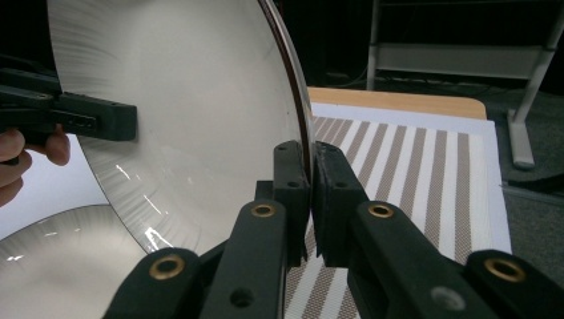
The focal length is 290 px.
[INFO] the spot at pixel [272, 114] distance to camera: 0.129 m
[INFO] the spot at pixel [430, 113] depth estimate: 0.410 m
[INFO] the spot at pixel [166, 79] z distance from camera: 0.167 m
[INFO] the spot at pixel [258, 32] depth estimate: 0.111 m
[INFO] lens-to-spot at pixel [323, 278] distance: 0.217 m
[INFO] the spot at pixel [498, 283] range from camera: 0.051 m
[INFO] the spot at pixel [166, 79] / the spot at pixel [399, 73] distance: 1.964 m
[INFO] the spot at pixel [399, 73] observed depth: 1.871 m
